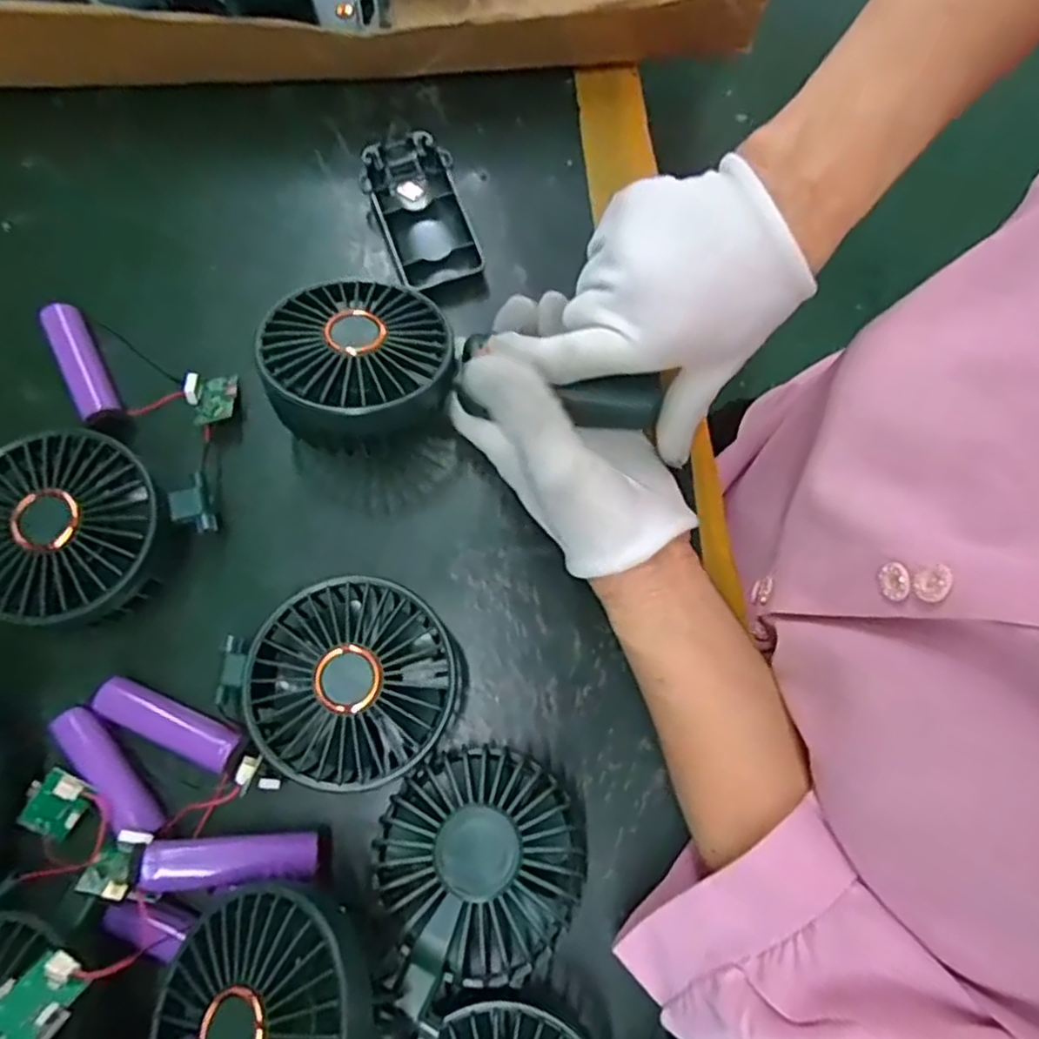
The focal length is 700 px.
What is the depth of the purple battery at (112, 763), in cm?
30.4
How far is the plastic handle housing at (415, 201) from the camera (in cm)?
39.1
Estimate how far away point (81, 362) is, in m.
0.35
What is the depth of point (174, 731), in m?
0.30
